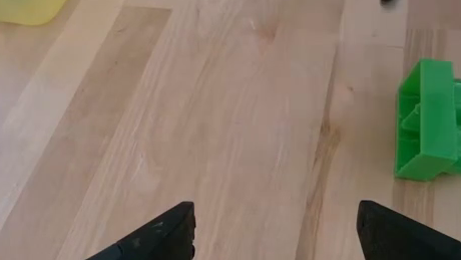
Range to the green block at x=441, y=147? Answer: 6.2 inches.
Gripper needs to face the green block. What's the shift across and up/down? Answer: Right by 3.4 inches, then up by 0.4 inches.
